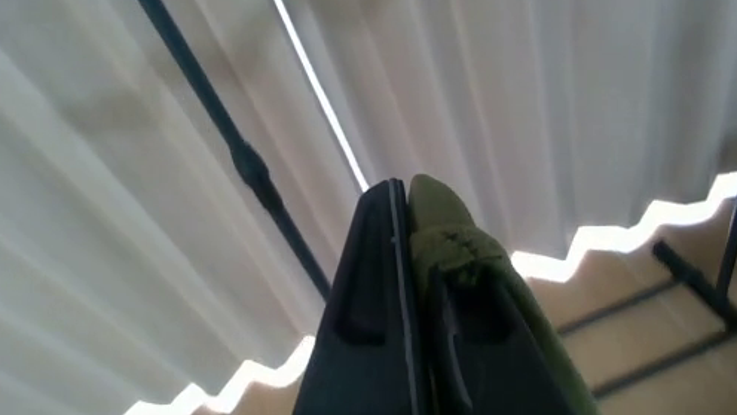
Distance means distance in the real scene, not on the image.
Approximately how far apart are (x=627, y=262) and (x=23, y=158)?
1.34 metres

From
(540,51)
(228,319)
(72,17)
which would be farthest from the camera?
(228,319)

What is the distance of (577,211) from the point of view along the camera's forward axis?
1.20m

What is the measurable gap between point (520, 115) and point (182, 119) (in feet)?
2.11

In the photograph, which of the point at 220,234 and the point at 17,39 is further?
the point at 220,234

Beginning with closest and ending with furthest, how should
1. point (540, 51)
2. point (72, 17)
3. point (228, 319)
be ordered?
1. point (72, 17)
2. point (540, 51)
3. point (228, 319)

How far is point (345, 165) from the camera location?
0.98 meters

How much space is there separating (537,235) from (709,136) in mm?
445

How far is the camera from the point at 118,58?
75.6cm

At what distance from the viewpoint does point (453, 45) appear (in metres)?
0.87

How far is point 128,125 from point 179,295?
17.67 inches

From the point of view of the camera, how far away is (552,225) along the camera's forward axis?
1.20m

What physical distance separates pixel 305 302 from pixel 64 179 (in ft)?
1.91

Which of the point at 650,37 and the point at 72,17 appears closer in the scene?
the point at 72,17

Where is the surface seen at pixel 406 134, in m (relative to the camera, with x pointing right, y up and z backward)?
(0.074, 0.144, -0.968)

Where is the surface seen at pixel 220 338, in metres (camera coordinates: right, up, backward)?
(-0.380, -0.336, -1.238)

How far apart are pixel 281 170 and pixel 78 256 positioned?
46.0cm

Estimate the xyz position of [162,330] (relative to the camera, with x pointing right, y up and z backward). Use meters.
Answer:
(-0.503, -0.301, -1.175)

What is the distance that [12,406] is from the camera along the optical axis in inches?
48.82

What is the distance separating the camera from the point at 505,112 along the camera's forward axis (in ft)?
3.20

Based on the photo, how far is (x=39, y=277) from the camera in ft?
3.28

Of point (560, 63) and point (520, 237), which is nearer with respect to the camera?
point (560, 63)

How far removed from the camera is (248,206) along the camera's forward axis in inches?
38.35
